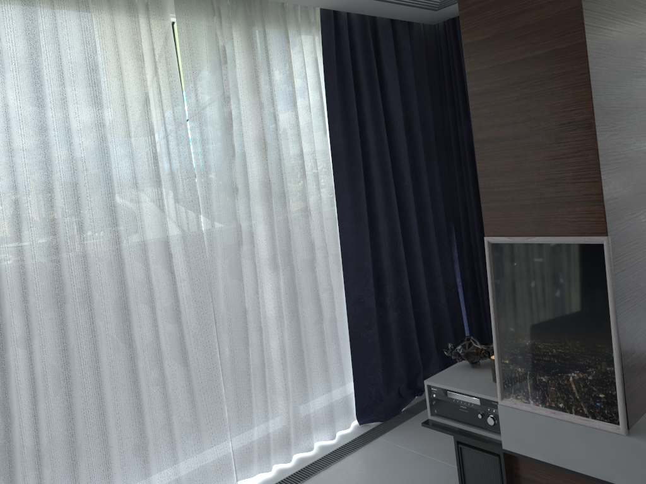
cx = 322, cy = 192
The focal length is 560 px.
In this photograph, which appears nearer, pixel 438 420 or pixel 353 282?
pixel 438 420

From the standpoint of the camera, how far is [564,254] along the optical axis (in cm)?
209

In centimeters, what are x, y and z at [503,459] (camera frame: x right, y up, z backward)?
(76, -112, -234)

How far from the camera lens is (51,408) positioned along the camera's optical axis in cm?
232

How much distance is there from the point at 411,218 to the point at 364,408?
1261 millimetres

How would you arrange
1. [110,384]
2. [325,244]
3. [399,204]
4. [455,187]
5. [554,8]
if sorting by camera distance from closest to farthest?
[554,8] < [110,384] < [325,244] < [399,204] < [455,187]

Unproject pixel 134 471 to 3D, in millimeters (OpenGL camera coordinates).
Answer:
(-850, -1255, -2505)

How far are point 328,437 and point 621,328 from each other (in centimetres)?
187

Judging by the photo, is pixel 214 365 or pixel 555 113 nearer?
pixel 555 113

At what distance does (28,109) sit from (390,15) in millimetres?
2325

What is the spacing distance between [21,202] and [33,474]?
1.09 metres

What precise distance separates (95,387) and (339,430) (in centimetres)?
154

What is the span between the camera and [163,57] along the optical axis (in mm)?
2721

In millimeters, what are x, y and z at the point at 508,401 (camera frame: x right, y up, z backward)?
(763, -864, -2297)

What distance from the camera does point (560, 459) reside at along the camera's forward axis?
2.14m

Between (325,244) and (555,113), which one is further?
(325,244)

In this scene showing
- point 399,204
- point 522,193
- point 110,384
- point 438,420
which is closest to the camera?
point 522,193

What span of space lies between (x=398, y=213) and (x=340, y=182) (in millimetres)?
515

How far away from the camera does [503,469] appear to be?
2.34 metres

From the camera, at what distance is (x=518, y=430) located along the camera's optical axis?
2268 millimetres

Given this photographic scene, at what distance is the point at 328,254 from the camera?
3.40m

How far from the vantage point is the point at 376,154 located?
3662 millimetres

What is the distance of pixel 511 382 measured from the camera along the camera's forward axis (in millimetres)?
2288
